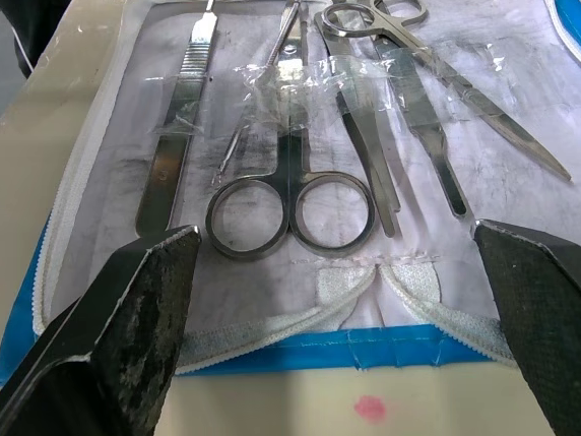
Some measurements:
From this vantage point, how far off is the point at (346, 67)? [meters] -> 0.137
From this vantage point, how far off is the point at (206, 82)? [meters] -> 0.142
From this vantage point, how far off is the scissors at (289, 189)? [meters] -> 0.112
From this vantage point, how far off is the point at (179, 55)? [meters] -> 0.149
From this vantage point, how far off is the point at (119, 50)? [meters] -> 0.152
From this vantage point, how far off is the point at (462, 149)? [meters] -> 0.117
